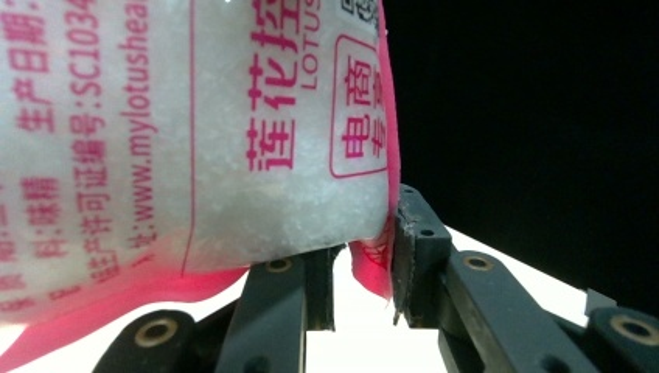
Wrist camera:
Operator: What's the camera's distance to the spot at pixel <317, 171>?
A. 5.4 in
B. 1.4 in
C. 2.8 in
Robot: C
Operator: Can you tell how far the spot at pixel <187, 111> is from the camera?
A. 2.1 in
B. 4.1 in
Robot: A
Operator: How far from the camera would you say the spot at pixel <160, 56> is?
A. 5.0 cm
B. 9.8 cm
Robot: A
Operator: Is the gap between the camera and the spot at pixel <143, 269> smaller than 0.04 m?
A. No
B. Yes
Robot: A
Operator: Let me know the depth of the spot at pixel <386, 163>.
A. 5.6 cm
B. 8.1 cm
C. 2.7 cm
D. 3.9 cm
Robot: B
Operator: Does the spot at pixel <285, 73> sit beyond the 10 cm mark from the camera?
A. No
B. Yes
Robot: A
